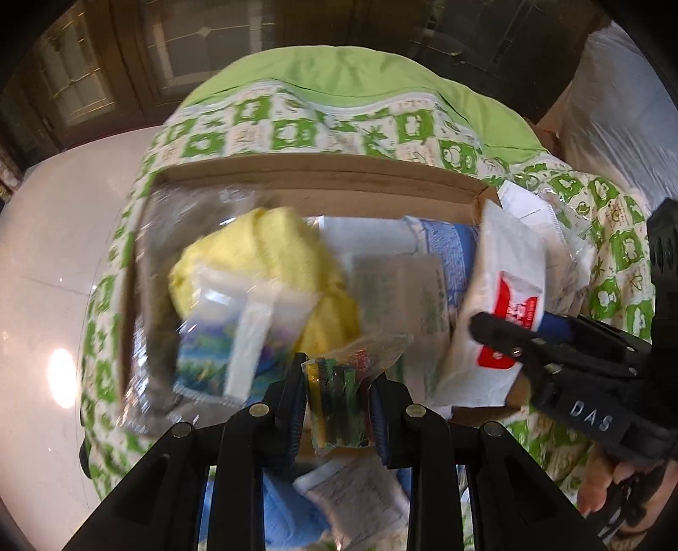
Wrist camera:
<question>Relative to the camera, is the green-and-white patterned quilt at (296, 126) farther off than the white printed packet at (356, 496)?</question>
<answer>yes</answer>
<question>What's the z-distance of the spot at pixel (366, 217) from the camera?</question>
<answer>8.2 inches</answer>
<question>The picture-printed packet at (220, 339) and the open cardboard box at (321, 169): which of them is farther from the lens?</question>
<answer>the open cardboard box</answer>
<question>Am I right that the spot at pixel (436, 259) is closer to the camera than the yellow cloth at (263, 250), or not?</question>
<answer>no</answer>
<question>How far from the camera would you say the spot at pixel (456, 363) is?</question>
<answer>6.1 inches</answer>
<question>If I drew a straight line from the white printed packet at (356, 496) to the open cardboard box at (321, 169), how long would it be?</question>
<answer>9.7 inches</answer>
<question>How far apart are the spot at pixel (140, 127) and the picture-printed packet at (220, 339) in real space, point to point?</question>
<answer>53.3 inches</answer>
